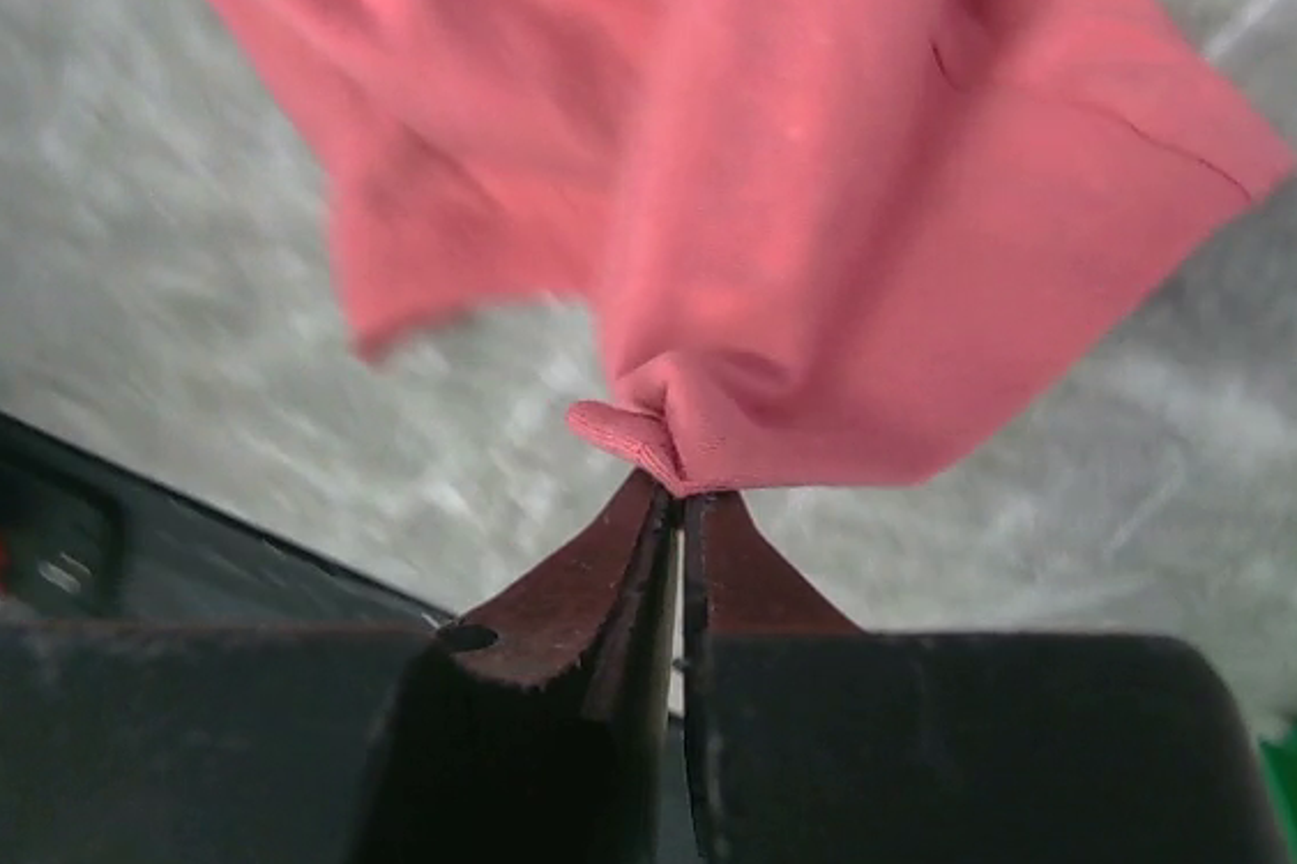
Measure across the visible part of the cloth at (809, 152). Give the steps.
Actual span ≈ 26.9 cm
Edge pixels: (316, 152), (1286, 152)
Apparent span = 1286 − 316 = 970 px
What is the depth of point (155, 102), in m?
0.310
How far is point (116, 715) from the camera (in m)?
0.032
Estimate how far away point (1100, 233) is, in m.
0.224
